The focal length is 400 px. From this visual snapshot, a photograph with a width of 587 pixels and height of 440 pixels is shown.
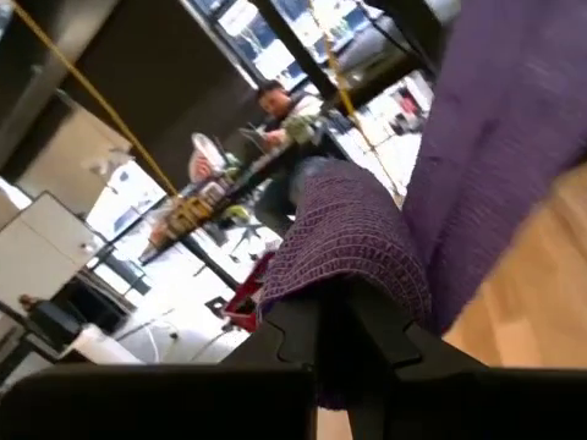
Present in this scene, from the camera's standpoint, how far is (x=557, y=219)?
0.51 metres

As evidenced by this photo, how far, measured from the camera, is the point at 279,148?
210.5 centimetres

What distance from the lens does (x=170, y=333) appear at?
12.182 feet

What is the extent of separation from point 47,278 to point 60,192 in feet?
2.94

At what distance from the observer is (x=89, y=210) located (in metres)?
4.17

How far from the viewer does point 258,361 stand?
6.0 centimetres

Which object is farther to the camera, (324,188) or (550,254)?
(550,254)

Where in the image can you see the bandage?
(481, 159)

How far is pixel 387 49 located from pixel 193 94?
2.80 m

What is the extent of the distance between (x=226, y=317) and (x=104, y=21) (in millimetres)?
2607

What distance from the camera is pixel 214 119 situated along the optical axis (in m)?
3.50

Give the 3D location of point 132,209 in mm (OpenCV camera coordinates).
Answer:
(-1672, -107, 4080)

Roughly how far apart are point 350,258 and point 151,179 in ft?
13.36

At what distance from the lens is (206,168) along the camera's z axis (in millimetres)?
3369

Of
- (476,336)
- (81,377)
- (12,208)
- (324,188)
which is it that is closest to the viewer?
(81,377)

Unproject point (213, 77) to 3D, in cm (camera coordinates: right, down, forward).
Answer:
(-68.1, -120.6, 334.7)

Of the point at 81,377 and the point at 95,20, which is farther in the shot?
the point at 95,20

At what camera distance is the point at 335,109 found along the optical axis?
1.05 meters
